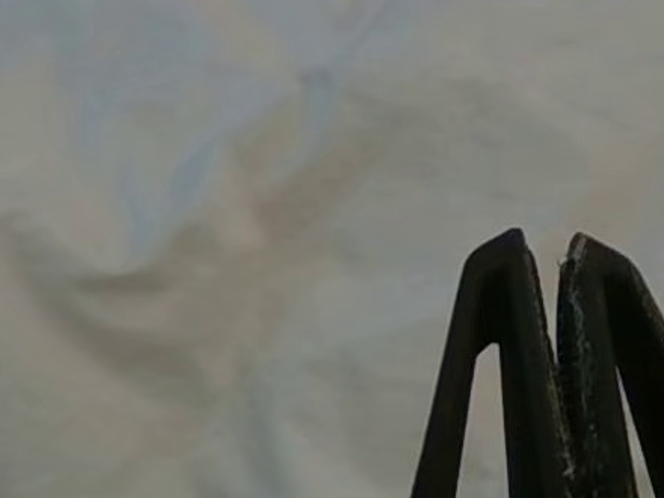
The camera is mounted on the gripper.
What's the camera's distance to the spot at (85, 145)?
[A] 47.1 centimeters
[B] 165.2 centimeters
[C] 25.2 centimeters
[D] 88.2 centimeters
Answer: [A] 47.1 centimeters
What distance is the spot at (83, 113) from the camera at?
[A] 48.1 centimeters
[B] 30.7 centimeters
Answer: [A] 48.1 centimeters
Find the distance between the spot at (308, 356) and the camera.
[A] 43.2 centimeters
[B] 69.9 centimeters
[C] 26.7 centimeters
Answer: [A] 43.2 centimeters
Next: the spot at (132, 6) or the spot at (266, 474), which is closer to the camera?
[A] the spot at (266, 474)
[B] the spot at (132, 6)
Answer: [A] the spot at (266, 474)
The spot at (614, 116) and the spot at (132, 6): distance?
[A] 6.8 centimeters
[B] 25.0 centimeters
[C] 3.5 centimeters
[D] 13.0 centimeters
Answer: [B] 25.0 centimeters
